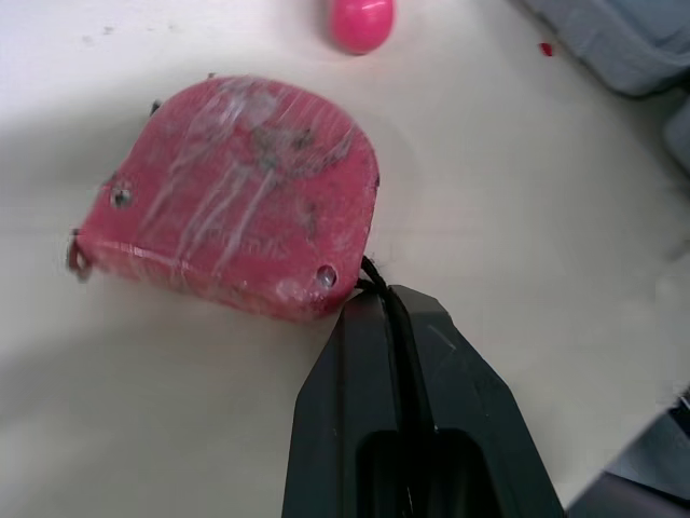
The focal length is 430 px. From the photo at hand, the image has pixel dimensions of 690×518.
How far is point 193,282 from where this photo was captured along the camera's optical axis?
0.274 feet

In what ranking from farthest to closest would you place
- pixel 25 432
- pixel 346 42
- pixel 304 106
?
pixel 346 42
pixel 304 106
pixel 25 432

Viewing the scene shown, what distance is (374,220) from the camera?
0.348ft

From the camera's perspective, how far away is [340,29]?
127 millimetres

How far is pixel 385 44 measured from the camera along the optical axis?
134 millimetres

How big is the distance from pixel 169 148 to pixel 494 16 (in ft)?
0.406

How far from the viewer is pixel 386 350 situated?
2.89 inches

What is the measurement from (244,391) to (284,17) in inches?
4.39

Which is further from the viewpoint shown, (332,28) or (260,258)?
(332,28)

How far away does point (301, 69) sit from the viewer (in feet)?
0.411

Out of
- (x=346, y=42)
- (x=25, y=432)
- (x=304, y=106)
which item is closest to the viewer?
(x=25, y=432)

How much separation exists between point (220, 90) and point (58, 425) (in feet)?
0.250

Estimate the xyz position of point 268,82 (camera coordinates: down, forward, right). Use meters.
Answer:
(-0.042, 0.100, -0.019)

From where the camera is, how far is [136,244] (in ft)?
0.261

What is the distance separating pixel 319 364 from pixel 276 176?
0.040 meters

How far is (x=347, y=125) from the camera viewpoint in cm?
9.9

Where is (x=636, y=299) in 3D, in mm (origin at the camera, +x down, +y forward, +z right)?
(10, 119, 80)

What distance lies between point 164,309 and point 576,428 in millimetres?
97

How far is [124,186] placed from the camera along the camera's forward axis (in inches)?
3.30

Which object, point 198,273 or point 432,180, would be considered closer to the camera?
point 198,273

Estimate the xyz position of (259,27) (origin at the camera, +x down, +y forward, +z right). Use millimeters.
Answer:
(-71, 129, -27)

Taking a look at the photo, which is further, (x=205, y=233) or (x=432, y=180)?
(x=432, y=180)

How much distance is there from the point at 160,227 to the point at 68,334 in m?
0.028
